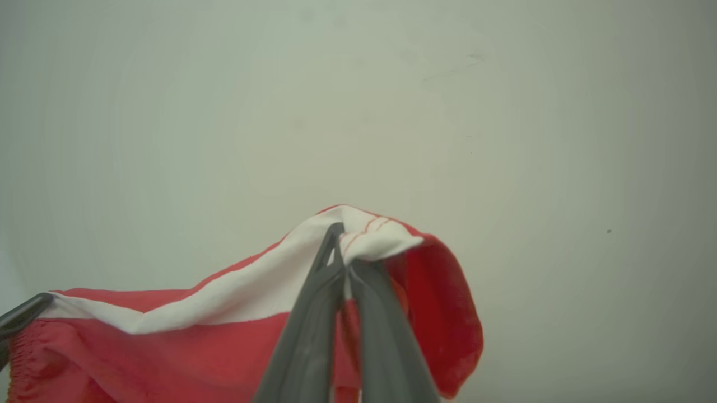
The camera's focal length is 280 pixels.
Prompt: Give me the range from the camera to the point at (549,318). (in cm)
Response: About 45.3 cm.

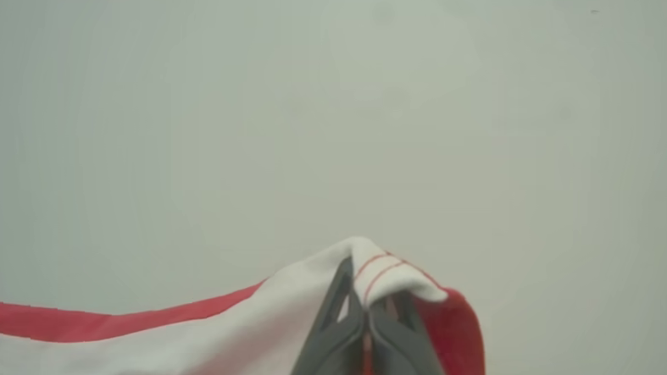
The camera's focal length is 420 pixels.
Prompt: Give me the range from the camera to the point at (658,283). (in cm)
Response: About 44.1 cm.

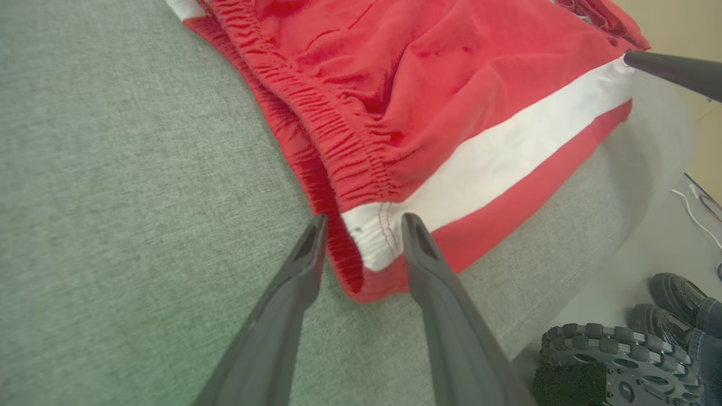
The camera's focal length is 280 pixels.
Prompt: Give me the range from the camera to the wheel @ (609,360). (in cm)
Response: About 34.5 cm.

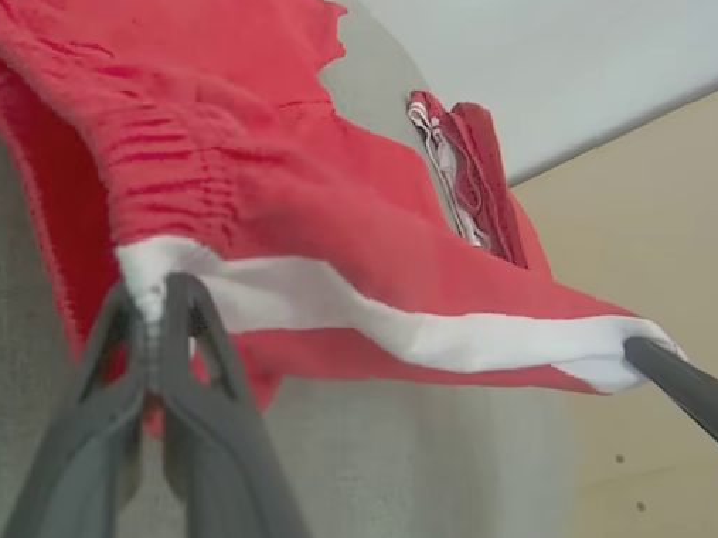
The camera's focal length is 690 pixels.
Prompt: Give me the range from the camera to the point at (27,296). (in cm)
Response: About 18.4 cm.

